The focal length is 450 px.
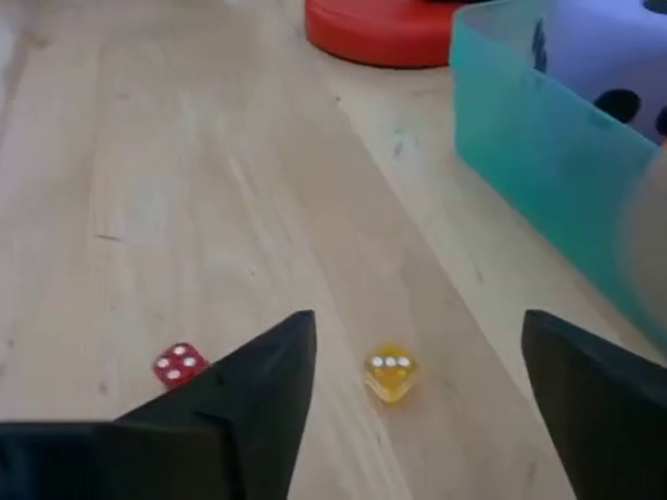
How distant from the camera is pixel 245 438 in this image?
0.066m

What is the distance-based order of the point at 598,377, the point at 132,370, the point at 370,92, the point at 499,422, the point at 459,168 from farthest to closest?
the point at 370,92 → the point at 459,168 → the point at 132,370 → the point at 499,422 → the point at 598,377

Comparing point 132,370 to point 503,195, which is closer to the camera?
point 132,370

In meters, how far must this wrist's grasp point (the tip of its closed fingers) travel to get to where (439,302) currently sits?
0.074

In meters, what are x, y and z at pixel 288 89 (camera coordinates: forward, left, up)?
(0.299, 0.029, 0.105)

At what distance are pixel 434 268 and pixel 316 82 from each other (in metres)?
0.174

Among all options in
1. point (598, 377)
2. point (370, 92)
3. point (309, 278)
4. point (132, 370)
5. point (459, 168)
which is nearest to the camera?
point (598, 377)

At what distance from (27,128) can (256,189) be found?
0.492ft

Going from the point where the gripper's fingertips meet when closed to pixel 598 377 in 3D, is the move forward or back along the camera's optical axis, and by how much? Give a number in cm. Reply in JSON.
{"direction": "back", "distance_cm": 3.7}

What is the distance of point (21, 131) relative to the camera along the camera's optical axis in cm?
27.4

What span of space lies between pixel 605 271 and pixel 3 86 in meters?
0.366

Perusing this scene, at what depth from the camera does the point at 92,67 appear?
326 mm

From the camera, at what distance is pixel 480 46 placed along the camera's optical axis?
19.1cm

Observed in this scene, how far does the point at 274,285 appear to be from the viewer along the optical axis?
189mm

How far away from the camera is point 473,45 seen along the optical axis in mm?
196

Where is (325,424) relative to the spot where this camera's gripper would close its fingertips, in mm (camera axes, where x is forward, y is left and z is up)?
(38, 23, -37)

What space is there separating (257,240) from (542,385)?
0.472 feet

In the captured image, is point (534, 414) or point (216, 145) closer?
point (534, 414)

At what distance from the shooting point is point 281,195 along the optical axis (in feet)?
0.750

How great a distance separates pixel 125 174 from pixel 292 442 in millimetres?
201

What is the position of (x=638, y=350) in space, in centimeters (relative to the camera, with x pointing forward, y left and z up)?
(15.6, -11.3, -3.7)

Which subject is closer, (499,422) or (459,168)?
(499,422)

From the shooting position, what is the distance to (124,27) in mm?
371

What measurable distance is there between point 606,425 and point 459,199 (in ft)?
0.527

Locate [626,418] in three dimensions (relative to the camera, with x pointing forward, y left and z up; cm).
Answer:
(6.4, -4.4, -2.6)

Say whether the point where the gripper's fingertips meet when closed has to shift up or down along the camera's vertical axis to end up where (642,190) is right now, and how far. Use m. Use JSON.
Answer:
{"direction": "up", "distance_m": 0.038}

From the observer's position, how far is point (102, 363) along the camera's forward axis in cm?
16.6
